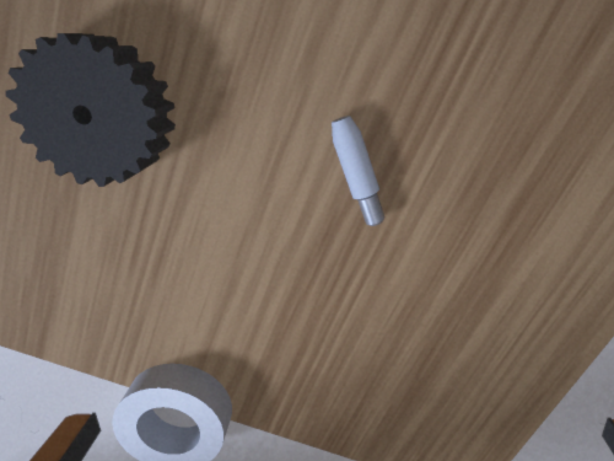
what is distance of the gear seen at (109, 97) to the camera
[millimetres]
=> 176 millimetres
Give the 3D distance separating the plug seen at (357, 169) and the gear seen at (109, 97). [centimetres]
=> 9.3 centimetres
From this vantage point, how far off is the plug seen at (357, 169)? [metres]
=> 0.186 metres
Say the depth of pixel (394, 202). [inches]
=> 7.9 inches
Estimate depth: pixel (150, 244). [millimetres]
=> 219 millimetres
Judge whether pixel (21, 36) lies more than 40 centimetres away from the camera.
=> no
